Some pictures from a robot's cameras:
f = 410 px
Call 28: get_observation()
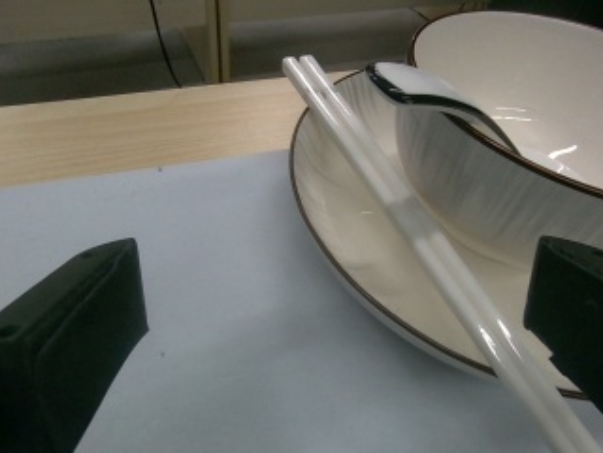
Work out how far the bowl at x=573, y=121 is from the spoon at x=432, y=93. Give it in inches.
4.6 in or so.
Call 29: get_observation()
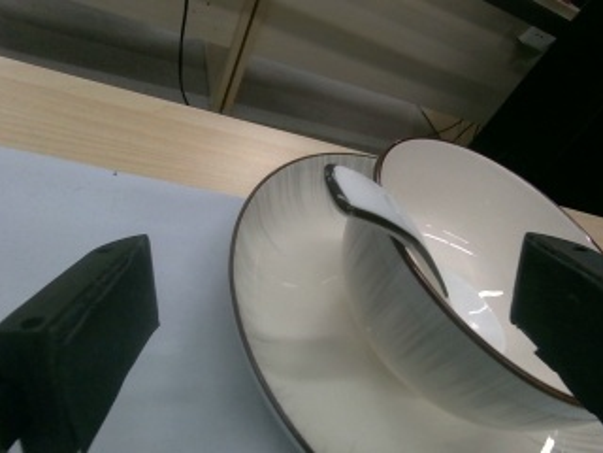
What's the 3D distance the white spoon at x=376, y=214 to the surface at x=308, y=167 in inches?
That's roughly 4.4 in.
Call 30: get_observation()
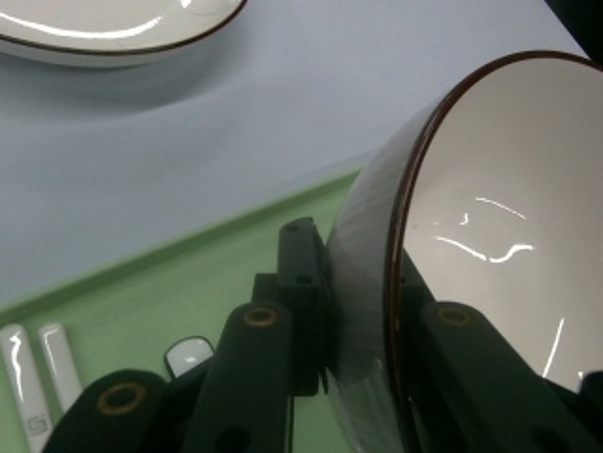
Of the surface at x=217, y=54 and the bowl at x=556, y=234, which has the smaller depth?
I'd say the bowl at x=556, y=234.
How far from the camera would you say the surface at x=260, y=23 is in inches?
It's 9.7 in away.
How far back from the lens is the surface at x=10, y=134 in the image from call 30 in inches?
The depth is 6.4 in.
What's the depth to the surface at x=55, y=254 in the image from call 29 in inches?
Its depth is about 6.0 in.
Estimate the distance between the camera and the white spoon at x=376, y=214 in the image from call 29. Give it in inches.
That's 4.0 in.
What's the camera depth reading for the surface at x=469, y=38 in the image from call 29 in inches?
The camera is 57.0 in from the surface at x=469, y=38 in the image from call 29.
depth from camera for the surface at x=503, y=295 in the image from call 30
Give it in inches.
About 5.9 in.
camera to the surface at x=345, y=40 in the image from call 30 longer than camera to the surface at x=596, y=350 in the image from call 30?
Yes.
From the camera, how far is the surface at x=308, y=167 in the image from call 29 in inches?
It's about 8.2 in away.
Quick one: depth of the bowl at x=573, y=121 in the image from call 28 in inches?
About 6.9 in.
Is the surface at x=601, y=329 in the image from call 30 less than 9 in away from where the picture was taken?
Yes.
